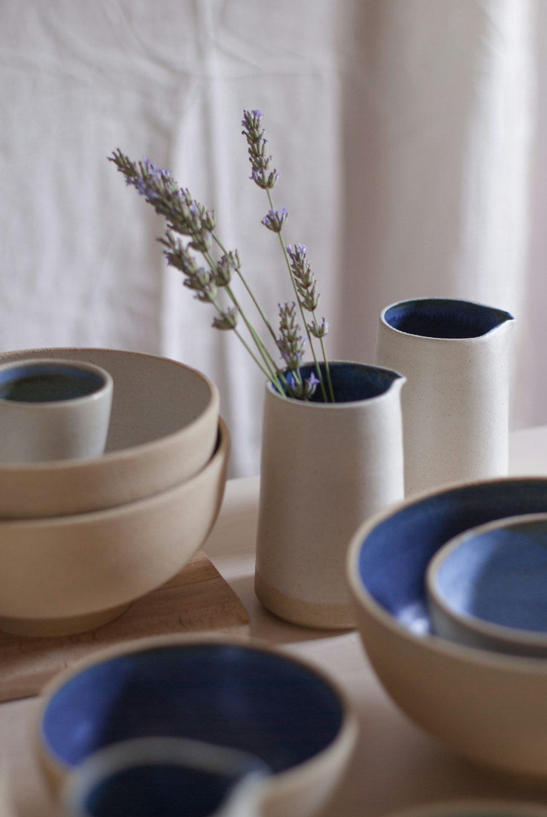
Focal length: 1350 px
- closest to cam between the spot at pixel x=464, y=628 and the small ceramic pitcher at x=324, y=489?
= spot at pixel x=464, y=628
- What's the camera depth reading for the lavender sprig at x=278, y=223 in inches? Leave out the unit.
= 31.7
- Distance of the spot at pixel x=523, y=618 from the lens in inches? Leave out the unit.
= 27.8
- How far away does the spot at pixel x=184, y=490 sit from the point where this was shot in inches? Leave out the unit.
= 28.2
- In this picture, how far from the camera is the spot at pixel x=139, y=692 in inches? Leave out the unit.
= 24.9
